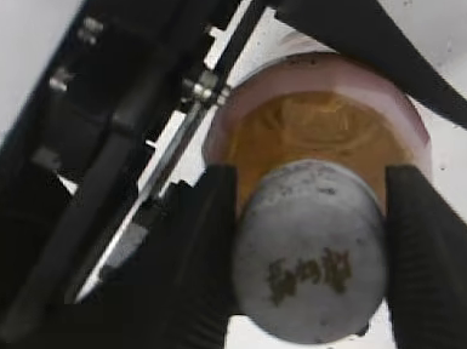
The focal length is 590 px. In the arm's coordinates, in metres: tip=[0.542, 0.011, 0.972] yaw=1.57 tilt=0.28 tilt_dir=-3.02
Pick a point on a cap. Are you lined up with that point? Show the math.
Cap: at (307, 269)
Spot straight below the gripper: (313, 213)
Offset right in the picture: about -0.001 m
Offset up in the picture: about -0.002 m
Picture right, in the arm's axes = (cos(yaw), sin(yaw)) = (cos(1.57), sin(1.57)) = (0.001, 1.000)
Picture up, in the arm's axes = (-sin(yaw), cos(yaw)) = (-1.000, 0.001)
Move = offset right * picture right + offset up * picture up = -0.001 * (0.001, 1.000) + (-0.002) * (-1.000, 0.001) = (0.002, -0.001) m
New position = tip + move = (0.542, 0.011) + (0.002, -0.001) = (0.544, 0.010) m
Length of the move = sqrt(0.002^2 + (-0.001)^2) = 0.002 m
Lined up (within 0.02 m)? 0.002 < 0.02, so yes
